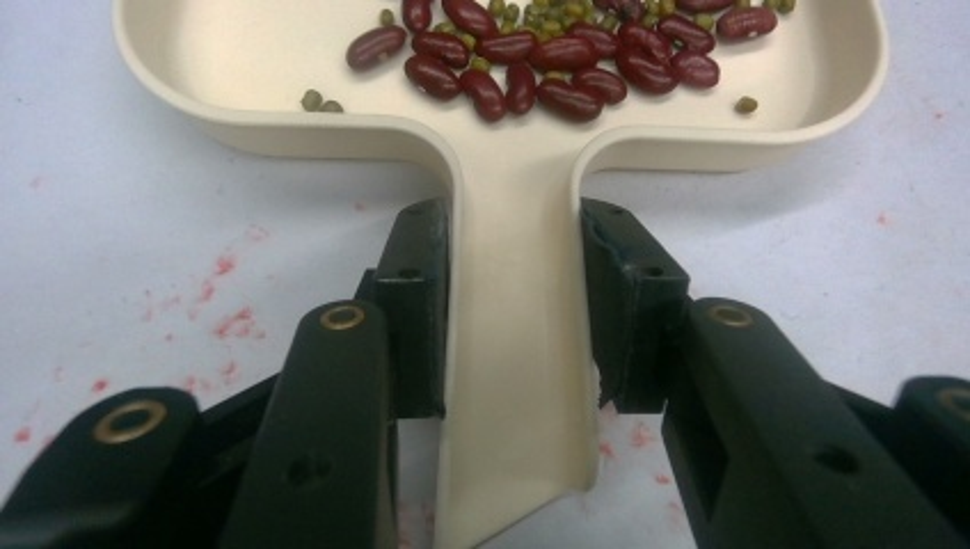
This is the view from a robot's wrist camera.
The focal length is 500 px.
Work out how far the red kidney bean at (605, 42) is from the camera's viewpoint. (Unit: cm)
12.7 centimeters
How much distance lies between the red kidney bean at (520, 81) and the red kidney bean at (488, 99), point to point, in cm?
1.0 centimeters
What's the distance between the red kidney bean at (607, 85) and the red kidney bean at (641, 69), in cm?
1.0 centimeters
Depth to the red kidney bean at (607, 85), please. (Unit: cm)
12.5 centimeters
